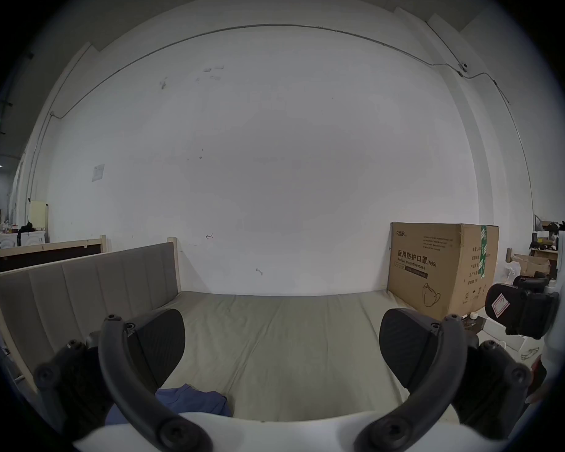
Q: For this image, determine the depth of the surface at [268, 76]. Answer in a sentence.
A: The camera is 107.6 cm from the surface at [268, 76].
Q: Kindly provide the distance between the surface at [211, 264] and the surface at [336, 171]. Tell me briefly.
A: About 104.4 cm.
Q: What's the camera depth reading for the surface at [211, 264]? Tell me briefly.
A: Depth: 110.6 cm.
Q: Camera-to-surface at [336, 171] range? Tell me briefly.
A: Close to 109.6 cm.
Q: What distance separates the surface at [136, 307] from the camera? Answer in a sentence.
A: The depth is 59.8 cm.
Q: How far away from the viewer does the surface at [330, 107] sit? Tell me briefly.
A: Roughly 108.3 cm from the viewpoint.
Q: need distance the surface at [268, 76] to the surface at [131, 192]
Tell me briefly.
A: roughly 147.6 cm
